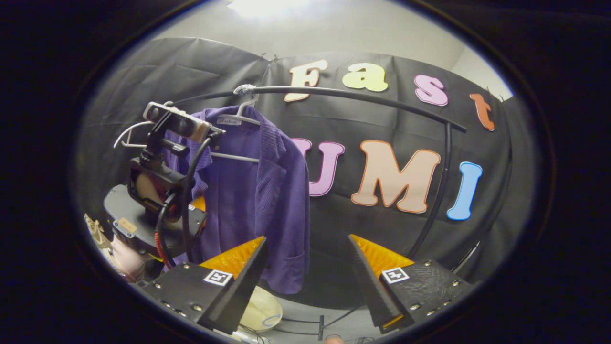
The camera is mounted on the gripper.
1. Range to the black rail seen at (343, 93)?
approximately 254 millimeters
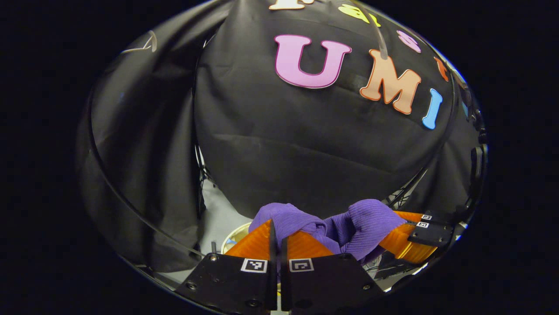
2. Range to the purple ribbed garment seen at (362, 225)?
approximately 98 millimeters
